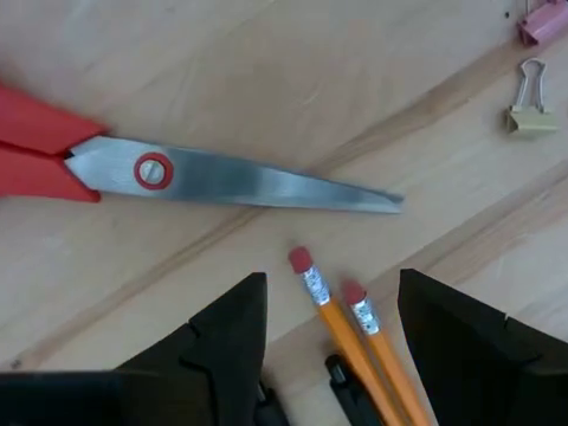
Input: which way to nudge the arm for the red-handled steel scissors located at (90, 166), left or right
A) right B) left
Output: B
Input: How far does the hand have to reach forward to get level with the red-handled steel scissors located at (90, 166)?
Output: 18mm
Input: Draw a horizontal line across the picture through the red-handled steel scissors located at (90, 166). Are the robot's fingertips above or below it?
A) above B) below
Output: B
